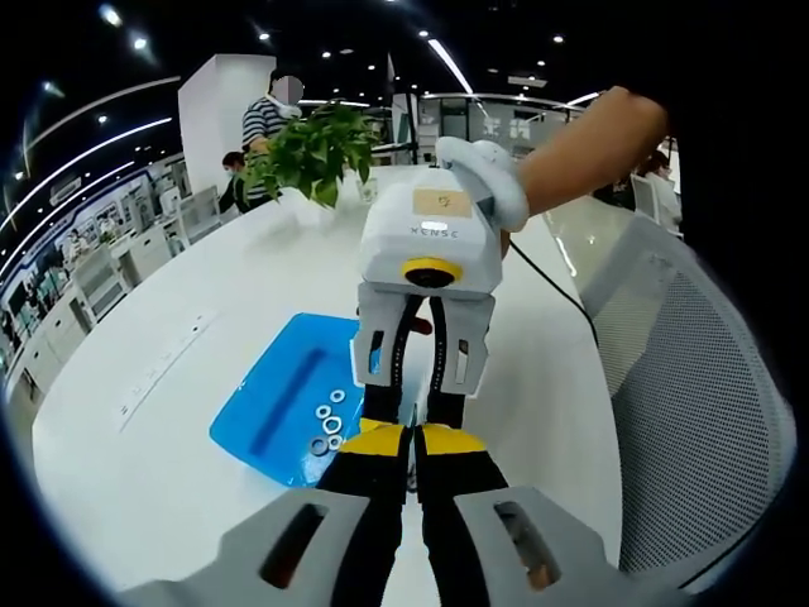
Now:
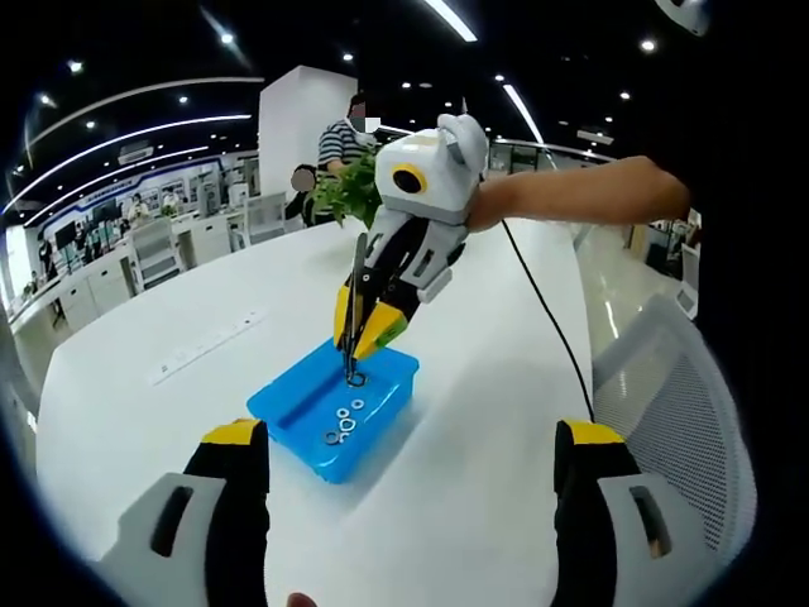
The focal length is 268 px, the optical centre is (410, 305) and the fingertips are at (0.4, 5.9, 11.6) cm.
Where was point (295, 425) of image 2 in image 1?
[272, 441]
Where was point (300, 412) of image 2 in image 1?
[275, 423]
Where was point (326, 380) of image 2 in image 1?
[296, 372]
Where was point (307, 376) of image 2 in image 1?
[274, 372]
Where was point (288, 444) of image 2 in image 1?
[268, 469]
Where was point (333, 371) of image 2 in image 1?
[300, 359]
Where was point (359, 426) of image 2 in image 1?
[347, 424]
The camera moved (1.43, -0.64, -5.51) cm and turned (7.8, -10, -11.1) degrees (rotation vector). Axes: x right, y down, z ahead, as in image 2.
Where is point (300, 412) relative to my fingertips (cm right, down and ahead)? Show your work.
Match in image 1: (275, 423)
Lens distortion: too large to triangulate
Depth ≈ 28.1 cm
Right of the camera ≈ -13.1 cm
Down from the camera ≈ 12.8 cm
From the fingertips = (right, down, depth) − fingertips = (-13.1, 12.8, 28.1) − (0.4, 5.9, 11.6) = (-13.5, 6.9, 16.5) cm
Would closing now pinch that exact spot? no
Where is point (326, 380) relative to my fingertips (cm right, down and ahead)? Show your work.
Match in image 1: (296, 372)
Lens distortion: too large to triangulate
Depth ≈ 32.9 cm
Right of the camera ≈ -10.9 cm
Down from the camera ≈ 9.8 cm
From the fingertips = (right, down, depth) − fingertips = (-10.9, 9.8, 32.9) − (0.4, 5.9, 11.6) = (-11.3, 3.9, 21.3) cm
Would closing now pinch that exact spot? no
